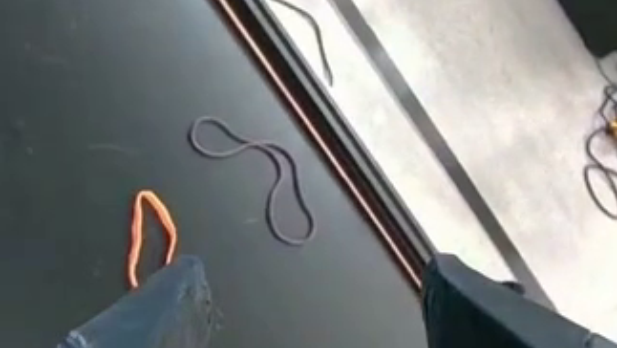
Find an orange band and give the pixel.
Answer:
(151,236)

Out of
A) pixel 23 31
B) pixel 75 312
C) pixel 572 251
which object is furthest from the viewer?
pixel 572 251

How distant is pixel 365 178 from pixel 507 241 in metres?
1.546

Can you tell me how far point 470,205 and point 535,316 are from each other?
6.140 feet

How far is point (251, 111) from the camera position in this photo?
48.3 cm

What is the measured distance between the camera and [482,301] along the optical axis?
8.6cm

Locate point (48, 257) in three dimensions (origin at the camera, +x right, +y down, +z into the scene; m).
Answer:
(-0.156, 0.050, 0.363)

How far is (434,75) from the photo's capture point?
2.009 m

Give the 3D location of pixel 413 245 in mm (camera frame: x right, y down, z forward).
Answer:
(85, 59, 516)

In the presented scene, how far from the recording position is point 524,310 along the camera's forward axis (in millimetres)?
83

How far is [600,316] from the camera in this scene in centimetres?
207.4

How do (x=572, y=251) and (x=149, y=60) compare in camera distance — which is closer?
(x=149, y=60)

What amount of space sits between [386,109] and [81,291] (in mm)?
1525

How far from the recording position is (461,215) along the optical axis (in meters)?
1.859

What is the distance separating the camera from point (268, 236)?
1.494 feet

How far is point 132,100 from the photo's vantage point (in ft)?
1.404

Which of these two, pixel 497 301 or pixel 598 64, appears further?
pixel 598 64

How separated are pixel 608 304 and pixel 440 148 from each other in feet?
2.681
